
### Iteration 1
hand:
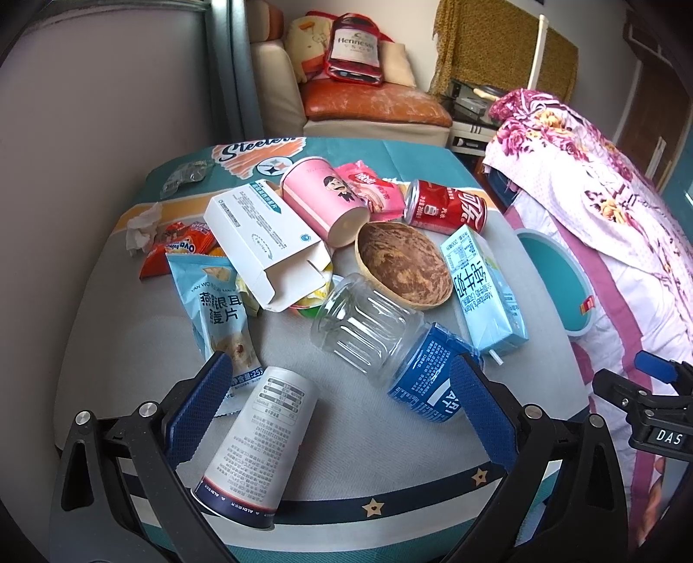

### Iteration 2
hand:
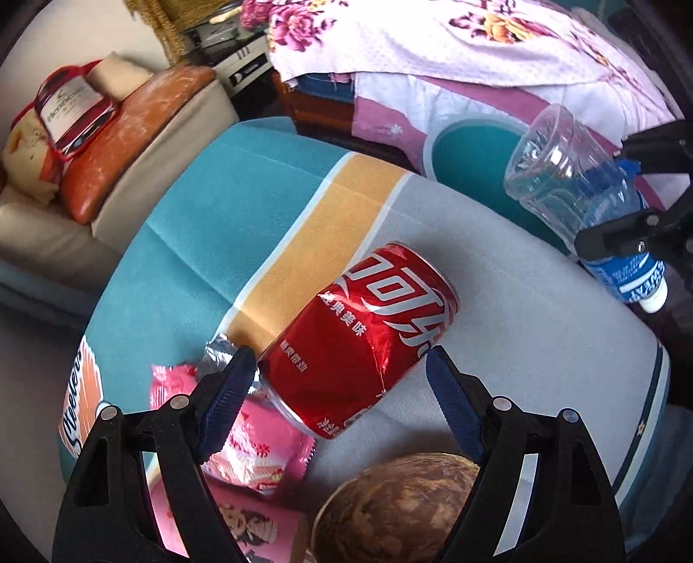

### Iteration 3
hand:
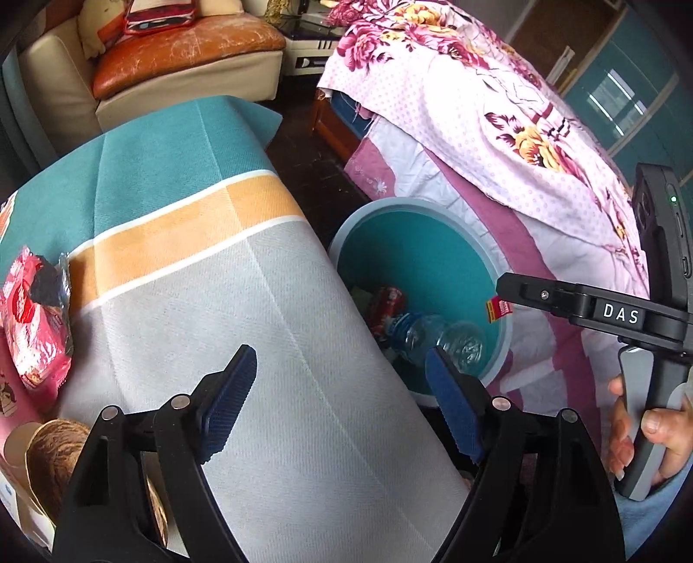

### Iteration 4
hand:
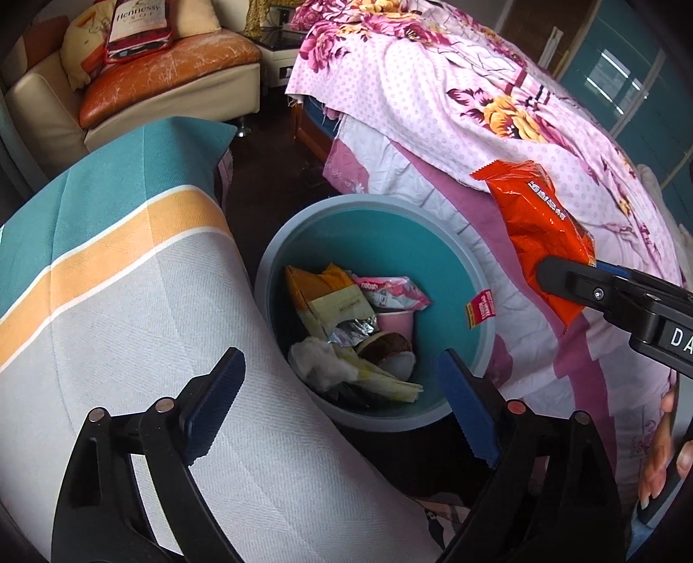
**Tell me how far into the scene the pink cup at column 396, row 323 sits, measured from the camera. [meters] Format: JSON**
{"result_m": 0.35}

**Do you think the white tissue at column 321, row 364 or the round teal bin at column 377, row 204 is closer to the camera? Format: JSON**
{"result": "white tissue"}

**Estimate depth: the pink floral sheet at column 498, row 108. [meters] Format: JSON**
{"result_m": 0.22}

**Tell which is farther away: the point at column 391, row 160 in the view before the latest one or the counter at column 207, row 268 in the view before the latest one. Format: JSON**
{"result": "point at column 391, row 160 in the view before the latest one"}

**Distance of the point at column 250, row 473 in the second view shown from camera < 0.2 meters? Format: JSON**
{"result": true}

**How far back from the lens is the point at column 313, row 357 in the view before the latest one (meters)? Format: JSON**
{"result_m": 0.15}

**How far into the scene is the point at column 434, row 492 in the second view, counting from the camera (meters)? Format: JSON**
{"result_m": 0.12}

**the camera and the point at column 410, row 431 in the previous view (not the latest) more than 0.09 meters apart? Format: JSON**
{"result": true}

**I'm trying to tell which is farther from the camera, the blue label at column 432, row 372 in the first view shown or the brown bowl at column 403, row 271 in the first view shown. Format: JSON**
{"result": "brown bowl"}

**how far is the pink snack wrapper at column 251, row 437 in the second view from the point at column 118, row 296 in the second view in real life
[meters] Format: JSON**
{"result_m": 0.20}

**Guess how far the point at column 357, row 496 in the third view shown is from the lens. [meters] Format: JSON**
{"result_m": 0.12}

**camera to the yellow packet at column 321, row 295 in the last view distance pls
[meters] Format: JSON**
{"result_m": 0.27}

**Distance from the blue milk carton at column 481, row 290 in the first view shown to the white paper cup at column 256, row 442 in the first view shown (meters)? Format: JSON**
{"result_m": 0.21}

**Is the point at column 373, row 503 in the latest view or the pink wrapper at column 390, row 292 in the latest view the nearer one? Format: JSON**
{"result": "point at column 373, row 503 in the latest view"}

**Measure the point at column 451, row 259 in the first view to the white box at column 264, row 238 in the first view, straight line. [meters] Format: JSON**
{"result_m": 0.18}

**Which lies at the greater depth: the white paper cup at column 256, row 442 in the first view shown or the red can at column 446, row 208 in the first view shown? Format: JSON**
{"result": "red can"}

